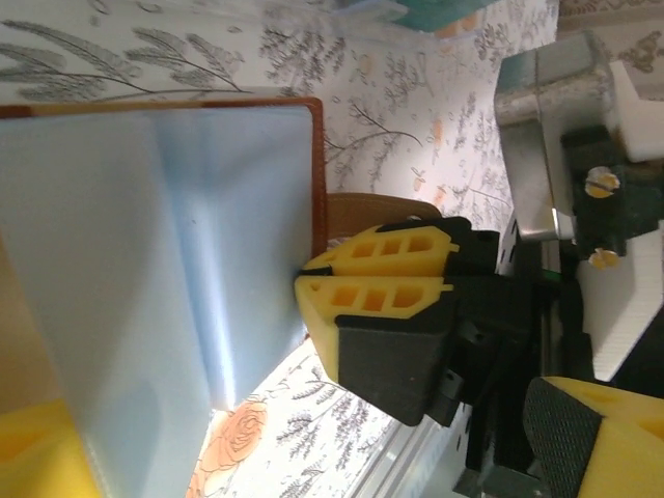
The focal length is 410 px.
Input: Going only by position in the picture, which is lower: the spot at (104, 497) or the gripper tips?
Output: In the picture, the spot at (104, 497) appears lower than the gripper tips.
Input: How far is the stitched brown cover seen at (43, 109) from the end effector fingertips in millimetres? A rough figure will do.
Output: The stitched brown cover seen at (43, 109) is 97 mm away.
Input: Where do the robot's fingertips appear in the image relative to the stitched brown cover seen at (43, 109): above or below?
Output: The robot's fingertips appear below the stitched brown cover seen at (43, 109) in the image.
